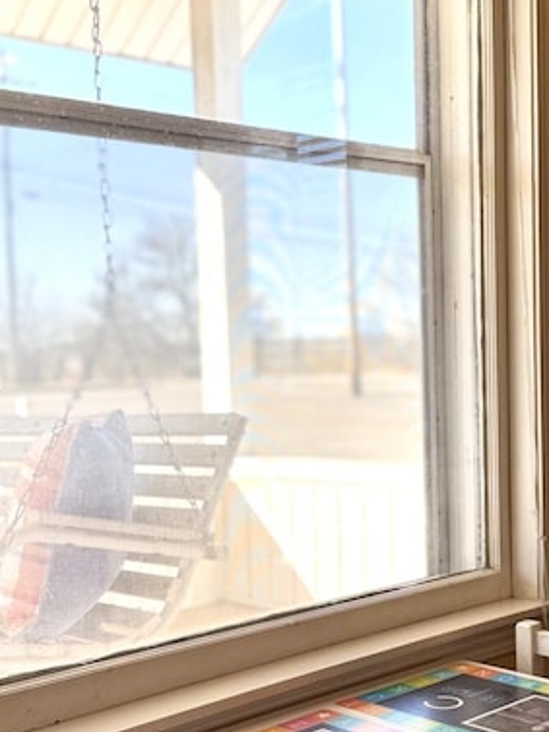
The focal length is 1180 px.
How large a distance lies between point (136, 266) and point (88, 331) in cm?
15

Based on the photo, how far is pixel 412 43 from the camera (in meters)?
2.42

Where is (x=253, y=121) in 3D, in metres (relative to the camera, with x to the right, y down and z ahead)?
(-0.04, -0.44, 2.16)

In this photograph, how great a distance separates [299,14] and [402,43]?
0.24m

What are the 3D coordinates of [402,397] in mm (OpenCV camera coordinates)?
(266, 65, 2420)

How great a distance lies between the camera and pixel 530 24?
237 cm

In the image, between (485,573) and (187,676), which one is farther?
(485,573)

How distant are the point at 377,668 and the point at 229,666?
0.29 m

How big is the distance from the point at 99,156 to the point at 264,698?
0.92 m

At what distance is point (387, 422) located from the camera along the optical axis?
2410 millimetres

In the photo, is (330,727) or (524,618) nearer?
(330,727)

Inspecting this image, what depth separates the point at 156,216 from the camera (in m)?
2.09

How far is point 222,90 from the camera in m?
2.14

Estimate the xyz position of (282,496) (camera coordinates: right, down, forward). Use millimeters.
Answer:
(16, 247, 2224)

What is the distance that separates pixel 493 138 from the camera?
2382mm

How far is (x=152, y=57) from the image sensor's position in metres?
2.05

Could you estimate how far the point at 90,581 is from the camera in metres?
1.88

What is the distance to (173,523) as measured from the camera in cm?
201

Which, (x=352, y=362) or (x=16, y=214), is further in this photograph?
(x=352, y=362)

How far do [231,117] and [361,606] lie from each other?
36.1 inches

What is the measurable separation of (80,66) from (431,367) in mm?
940
